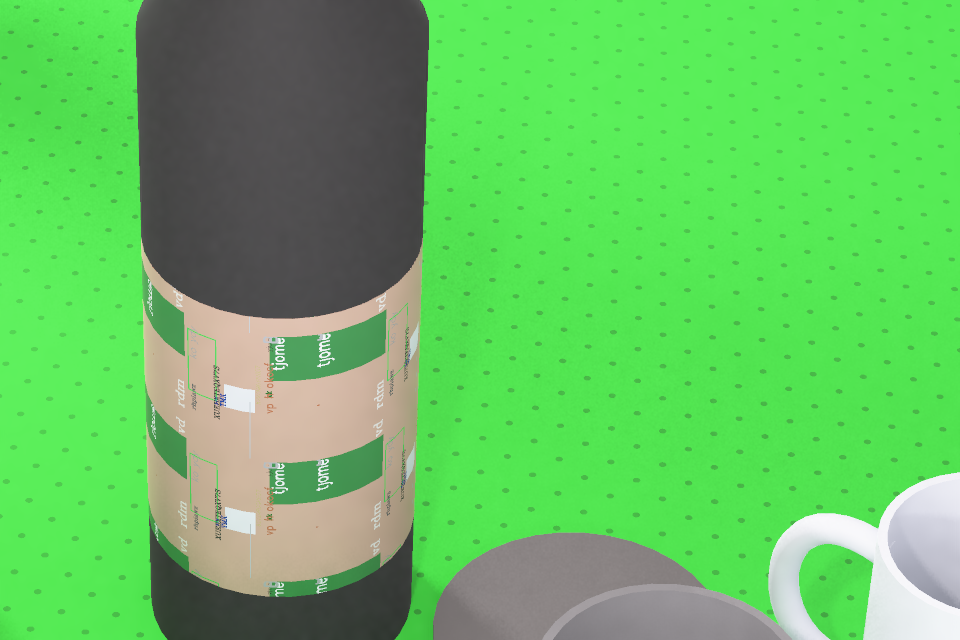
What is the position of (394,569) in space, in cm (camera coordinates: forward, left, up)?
(122.1, 2.8, -8.2)

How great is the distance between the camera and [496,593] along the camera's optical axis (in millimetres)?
1257

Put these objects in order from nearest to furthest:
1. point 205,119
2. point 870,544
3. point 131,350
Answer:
point 205,119, point 870,544, point 131,350

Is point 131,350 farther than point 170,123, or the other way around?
point 131,350

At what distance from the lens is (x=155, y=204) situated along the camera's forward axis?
3.697 ft

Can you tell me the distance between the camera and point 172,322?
3.762 ft

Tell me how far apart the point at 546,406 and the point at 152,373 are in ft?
0.69

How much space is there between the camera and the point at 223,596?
3.949 ft

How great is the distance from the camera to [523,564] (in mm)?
1268

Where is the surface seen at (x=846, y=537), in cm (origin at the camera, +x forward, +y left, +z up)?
(117.2, -11.6, -6.9)

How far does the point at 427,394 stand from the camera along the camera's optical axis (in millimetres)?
1344

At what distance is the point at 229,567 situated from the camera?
3.920 feet

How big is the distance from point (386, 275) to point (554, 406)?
8.54 inches

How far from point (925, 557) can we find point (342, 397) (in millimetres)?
196

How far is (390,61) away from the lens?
3.579ft

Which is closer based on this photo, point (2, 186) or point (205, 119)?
point (205, 119)

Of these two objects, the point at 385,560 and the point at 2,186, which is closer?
the point at 385,560

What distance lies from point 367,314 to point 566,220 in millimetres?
299

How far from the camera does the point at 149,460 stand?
3.955 feet

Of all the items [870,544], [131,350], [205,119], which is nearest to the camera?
[205,119]

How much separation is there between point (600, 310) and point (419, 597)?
0.564 feet

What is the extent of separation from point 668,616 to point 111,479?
256 millimetres

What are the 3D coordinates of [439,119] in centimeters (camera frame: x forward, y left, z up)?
(147.7, 1.6, 8.0)
